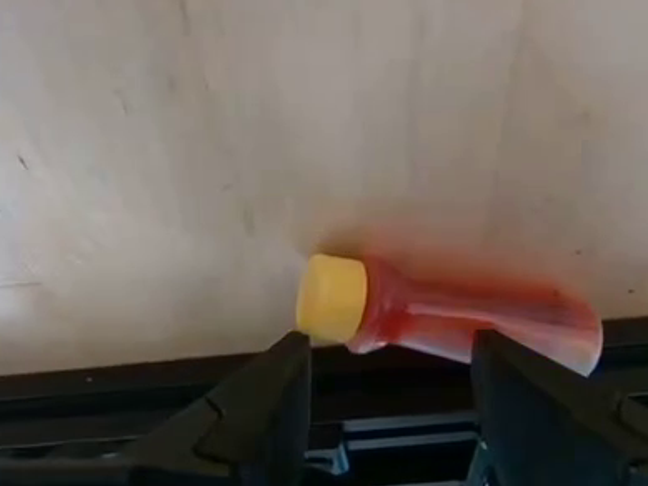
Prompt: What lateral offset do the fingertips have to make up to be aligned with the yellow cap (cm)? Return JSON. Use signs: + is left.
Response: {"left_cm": 1.1}

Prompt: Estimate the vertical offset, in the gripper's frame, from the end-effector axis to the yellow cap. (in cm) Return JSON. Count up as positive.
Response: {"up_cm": 1.4}

